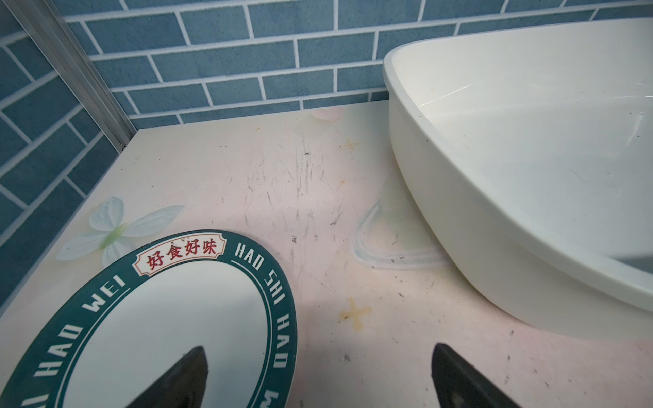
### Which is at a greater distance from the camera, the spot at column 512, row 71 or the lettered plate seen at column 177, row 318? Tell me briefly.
The more distant is the spot at column 512, row 71.

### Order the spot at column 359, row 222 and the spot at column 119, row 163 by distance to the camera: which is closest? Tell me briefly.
It looks like the spot at column 359, row 222 is nearer.

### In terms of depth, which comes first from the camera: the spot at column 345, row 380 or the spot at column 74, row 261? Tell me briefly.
The spot at column 345, row 380 is closest.

